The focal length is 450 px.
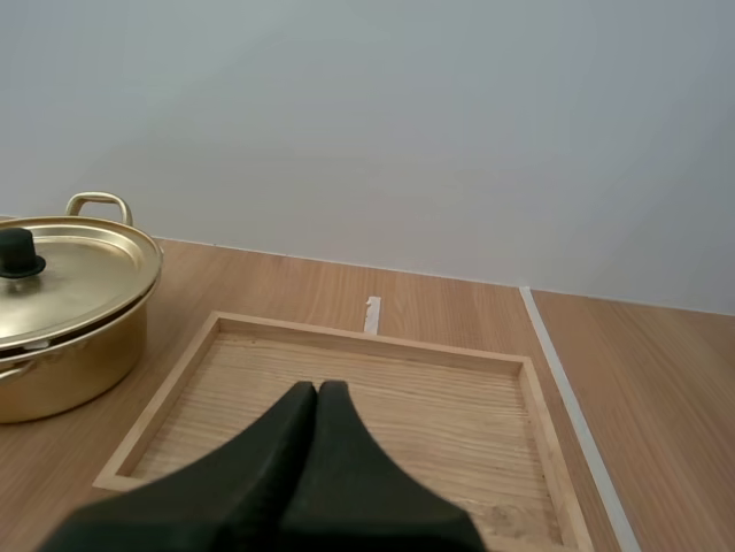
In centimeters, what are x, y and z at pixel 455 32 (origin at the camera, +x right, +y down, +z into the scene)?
(7.2, -21.1, 37.6)

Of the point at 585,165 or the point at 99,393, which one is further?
the point at 585,165

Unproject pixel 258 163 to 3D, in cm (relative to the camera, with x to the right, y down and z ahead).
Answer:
(-11.3, -11.8, 45.0)

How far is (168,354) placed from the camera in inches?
13.71

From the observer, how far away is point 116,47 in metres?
0.404

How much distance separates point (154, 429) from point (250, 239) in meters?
0.264

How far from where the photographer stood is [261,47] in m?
0.395

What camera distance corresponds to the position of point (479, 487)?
27.0 cm

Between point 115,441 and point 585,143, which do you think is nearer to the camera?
point 115,441

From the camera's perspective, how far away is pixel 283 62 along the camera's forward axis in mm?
399

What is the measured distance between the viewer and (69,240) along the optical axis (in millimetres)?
346

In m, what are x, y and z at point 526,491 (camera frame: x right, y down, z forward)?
(0.095, 0.129, 0.270)

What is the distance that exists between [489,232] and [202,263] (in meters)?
0.304

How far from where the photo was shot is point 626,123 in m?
0.402

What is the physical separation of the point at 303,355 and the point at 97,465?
0.493ft

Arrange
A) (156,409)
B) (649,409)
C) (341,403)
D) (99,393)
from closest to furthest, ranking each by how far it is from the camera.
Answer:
(341,403)
(156,409)
(99,393)
(649,409)

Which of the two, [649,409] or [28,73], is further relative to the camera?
[28,73]

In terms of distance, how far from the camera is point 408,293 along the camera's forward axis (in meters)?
0.463

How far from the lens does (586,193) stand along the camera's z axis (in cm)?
43.8

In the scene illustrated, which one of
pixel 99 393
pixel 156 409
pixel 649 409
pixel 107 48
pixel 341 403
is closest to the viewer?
pixel 341 403

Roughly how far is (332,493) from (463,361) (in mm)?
306

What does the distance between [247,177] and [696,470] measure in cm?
45.2

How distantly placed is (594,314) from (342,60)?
356mm
